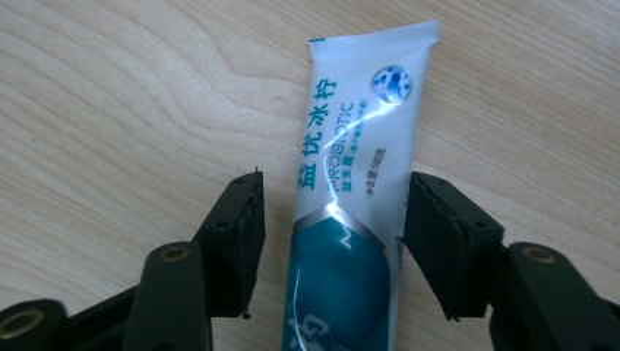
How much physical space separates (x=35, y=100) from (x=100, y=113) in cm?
2.7

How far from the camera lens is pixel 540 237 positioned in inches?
4.58

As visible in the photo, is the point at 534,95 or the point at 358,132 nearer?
the point at 358,132

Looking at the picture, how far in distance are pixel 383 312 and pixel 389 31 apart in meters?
0.091

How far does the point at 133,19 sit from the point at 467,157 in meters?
0.141

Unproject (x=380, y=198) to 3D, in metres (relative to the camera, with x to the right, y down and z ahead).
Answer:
(0.023, 0.008, 0.104)

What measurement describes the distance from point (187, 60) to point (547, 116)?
0.460 feet

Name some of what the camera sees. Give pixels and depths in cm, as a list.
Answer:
- probiotic sachet [358,168]: 10.2 cm

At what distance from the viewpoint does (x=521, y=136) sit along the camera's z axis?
120 millimetres

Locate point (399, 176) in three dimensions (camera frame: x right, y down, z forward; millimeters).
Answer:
(30, 0, 104)

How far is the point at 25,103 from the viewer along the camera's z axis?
124mm

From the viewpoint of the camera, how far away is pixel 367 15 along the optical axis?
0.410 feet

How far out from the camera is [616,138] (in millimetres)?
119

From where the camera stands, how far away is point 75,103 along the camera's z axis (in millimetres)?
123

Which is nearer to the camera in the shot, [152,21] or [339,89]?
[339,89]

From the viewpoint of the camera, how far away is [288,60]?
0.124 metres

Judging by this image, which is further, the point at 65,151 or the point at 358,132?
the point at 65,151

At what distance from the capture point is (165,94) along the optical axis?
0.123 m
